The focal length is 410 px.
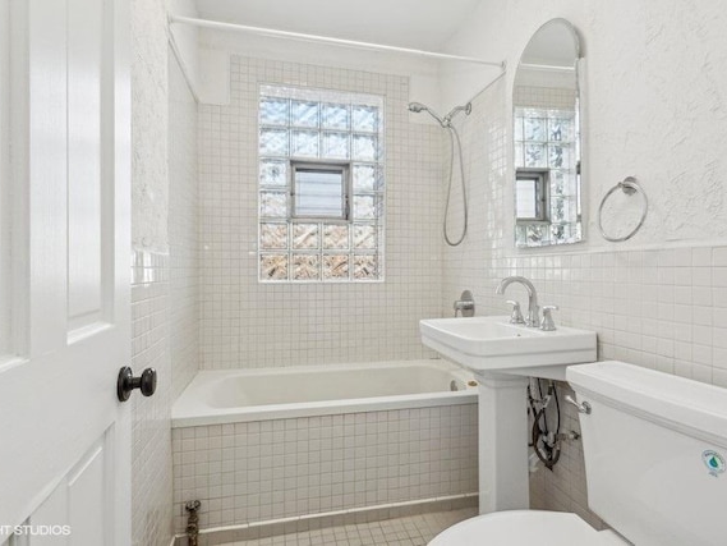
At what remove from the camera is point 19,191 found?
0.44 m

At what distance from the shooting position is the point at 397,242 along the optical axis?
2.79 metres

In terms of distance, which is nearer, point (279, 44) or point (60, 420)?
point (60, 420)

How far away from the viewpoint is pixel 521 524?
1.08m

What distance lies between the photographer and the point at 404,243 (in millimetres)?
2799

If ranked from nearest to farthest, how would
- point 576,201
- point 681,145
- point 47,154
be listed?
point 47,154 → point 681,145 → point 576,201

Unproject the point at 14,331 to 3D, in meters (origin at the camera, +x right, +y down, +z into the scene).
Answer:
(-0.36, 0.06, 0.43)

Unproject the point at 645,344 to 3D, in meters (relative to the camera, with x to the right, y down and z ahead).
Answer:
(0.86, 0.22, 1.23)

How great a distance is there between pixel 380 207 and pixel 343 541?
1935 mm

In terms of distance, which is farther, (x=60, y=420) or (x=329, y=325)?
(x=329, y=325)

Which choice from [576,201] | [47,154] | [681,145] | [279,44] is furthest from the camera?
[279,44]

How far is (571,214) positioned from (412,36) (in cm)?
173

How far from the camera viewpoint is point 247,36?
251 cm

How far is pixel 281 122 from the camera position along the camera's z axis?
2.66 m

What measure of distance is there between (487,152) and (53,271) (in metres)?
2.13

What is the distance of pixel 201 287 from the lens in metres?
2.46

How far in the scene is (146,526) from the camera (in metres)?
1.32

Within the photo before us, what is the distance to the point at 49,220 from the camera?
0.49 metres

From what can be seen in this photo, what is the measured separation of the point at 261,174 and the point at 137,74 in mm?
1401

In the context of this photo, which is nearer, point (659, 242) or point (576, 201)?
point (659, 242)

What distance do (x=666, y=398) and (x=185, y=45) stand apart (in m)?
2.40

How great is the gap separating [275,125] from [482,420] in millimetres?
2129

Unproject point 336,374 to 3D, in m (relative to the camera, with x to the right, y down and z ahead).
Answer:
(-0.17, 0.63, 2.57)
